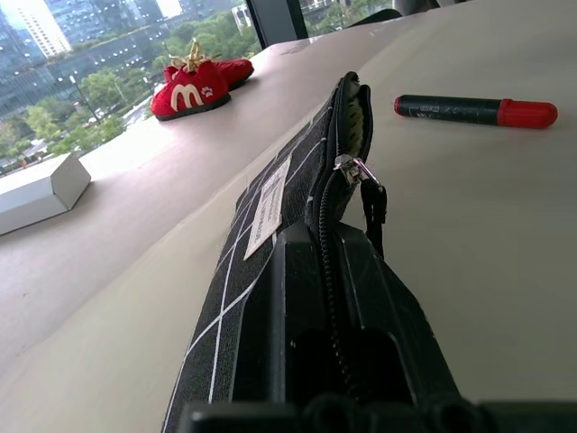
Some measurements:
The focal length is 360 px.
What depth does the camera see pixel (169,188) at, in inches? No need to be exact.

around 14 in

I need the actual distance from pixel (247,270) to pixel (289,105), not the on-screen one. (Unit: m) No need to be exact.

around 0.35 m

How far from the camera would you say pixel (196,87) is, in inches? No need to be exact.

around 21 in

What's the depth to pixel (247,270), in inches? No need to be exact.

around 5 in

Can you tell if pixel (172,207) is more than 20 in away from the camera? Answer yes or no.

no

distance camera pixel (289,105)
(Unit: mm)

around 439 mm

